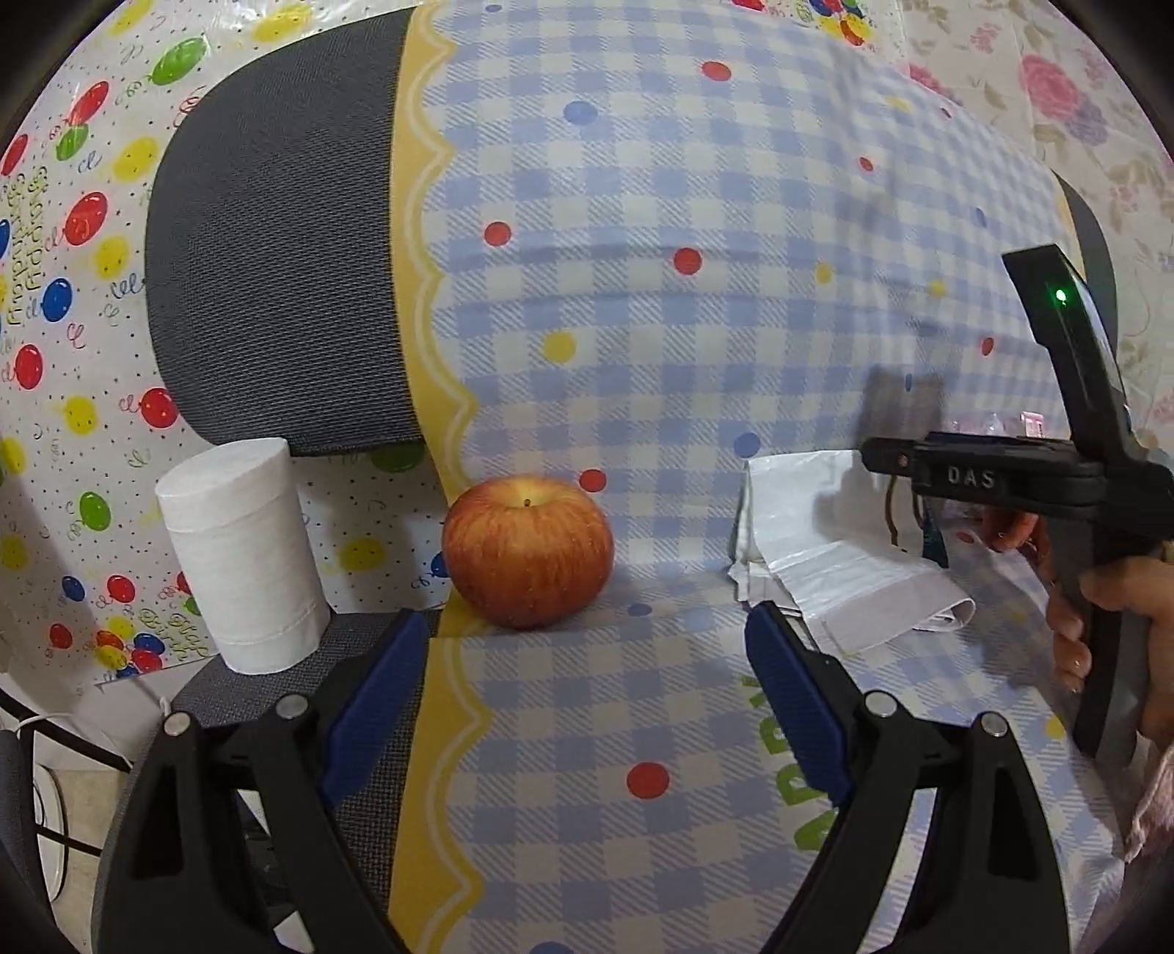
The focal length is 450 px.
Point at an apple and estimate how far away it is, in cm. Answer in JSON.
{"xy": [527, 548], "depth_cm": 18.9}
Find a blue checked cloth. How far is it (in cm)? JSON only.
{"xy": [637, 144], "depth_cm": 15.8}
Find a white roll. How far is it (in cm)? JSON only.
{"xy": [230, 508], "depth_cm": 14.8}
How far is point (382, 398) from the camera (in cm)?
19.8
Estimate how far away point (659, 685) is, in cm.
17.9
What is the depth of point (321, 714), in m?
0.067
